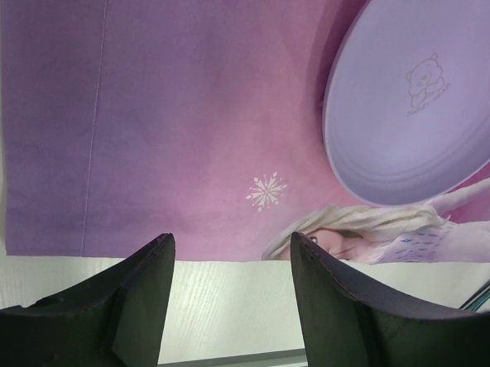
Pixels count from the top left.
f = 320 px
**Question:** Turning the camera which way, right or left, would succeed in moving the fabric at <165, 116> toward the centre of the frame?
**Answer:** Left.

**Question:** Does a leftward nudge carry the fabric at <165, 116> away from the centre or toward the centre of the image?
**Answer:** Away from the centre.

